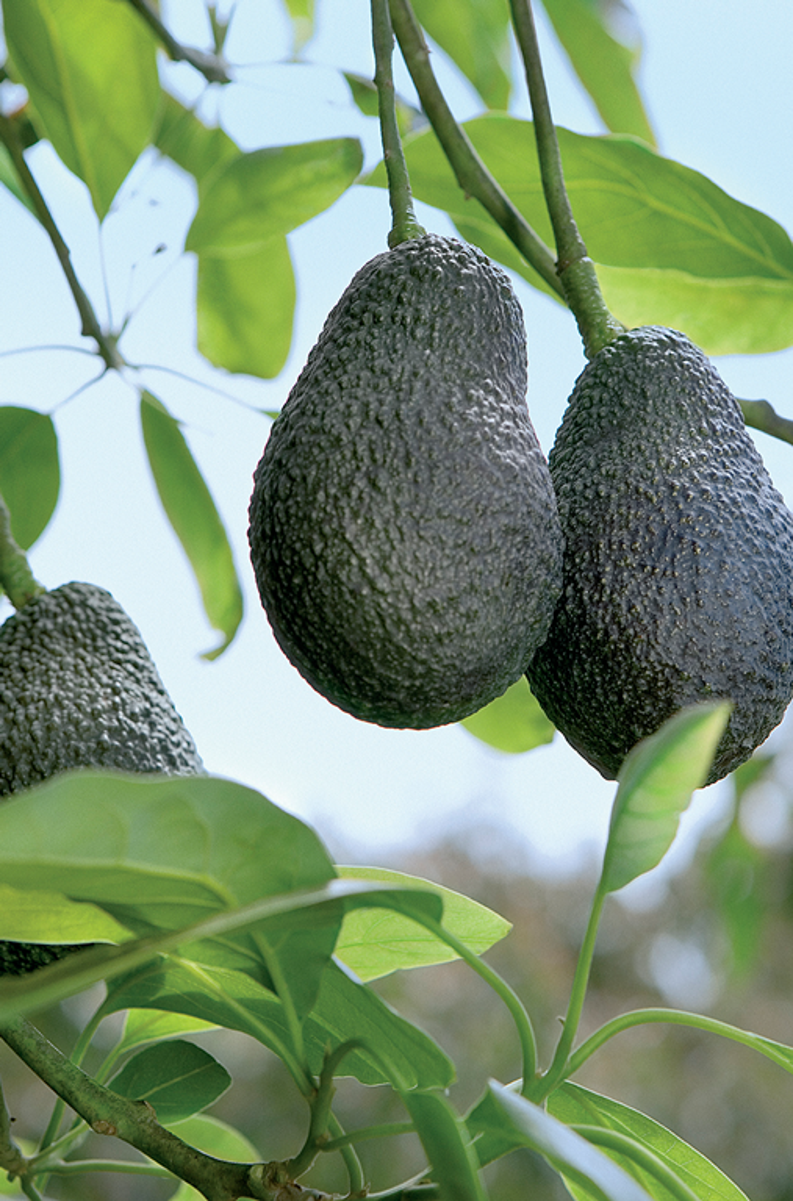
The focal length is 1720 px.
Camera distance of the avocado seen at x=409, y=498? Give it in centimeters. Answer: Close to 35.7 cm.
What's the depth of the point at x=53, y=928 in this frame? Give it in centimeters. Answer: Somewhere near 35.5 cm.
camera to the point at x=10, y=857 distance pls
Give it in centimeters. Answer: Depth: 28.7 cm.
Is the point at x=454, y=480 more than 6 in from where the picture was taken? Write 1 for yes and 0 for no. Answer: 1
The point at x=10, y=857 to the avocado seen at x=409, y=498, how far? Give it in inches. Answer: Looks like 4.6 in.
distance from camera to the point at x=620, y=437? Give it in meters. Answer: About 0.391 m from the camera.
